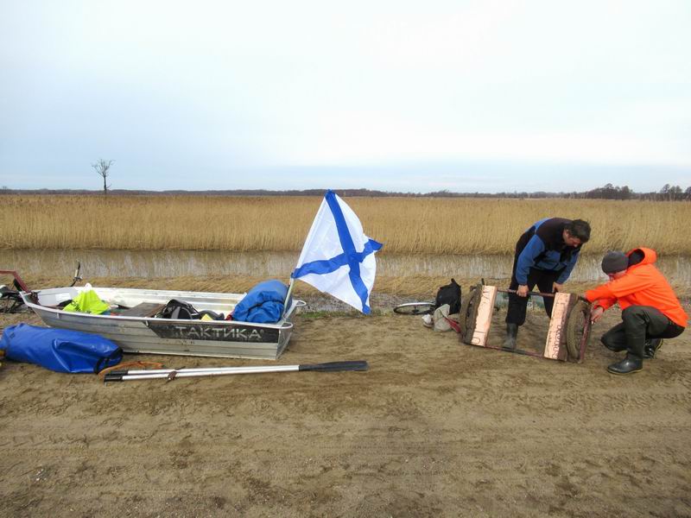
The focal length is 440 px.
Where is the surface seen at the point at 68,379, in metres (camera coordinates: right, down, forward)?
(-2.61, 1.13, 4.16)

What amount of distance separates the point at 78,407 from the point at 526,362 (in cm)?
421

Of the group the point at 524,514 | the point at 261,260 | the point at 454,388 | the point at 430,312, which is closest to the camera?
the point at 524,514

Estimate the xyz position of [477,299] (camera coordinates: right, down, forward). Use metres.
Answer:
(1.50, 0.46, 5.04)

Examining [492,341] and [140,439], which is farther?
[492,341]

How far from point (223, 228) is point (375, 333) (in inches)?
334

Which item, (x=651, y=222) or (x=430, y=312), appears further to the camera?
(x=651, y=222)

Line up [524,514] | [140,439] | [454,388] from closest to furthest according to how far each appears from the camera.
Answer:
[524,514], [140,439], [454,388]

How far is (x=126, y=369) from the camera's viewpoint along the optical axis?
14.1ft

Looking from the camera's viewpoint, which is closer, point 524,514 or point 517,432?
point 524,514

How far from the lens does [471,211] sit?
45.4 feet

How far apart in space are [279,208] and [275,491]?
43.4ft

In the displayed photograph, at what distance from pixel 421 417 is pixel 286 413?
109 centimetres

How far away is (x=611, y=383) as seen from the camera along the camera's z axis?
13.5 feet

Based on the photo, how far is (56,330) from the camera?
177 inches

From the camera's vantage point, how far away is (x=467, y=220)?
13.0 m

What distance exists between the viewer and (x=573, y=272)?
10.8m

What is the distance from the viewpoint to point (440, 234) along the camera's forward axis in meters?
12.6

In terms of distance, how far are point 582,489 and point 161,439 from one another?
2866 millimetres

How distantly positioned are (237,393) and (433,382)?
5.87 ft

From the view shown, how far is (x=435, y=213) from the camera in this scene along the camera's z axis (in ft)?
45.1

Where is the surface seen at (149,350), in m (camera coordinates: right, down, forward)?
(-2.08, 0.97, 4.70)

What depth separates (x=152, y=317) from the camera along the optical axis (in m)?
4.79
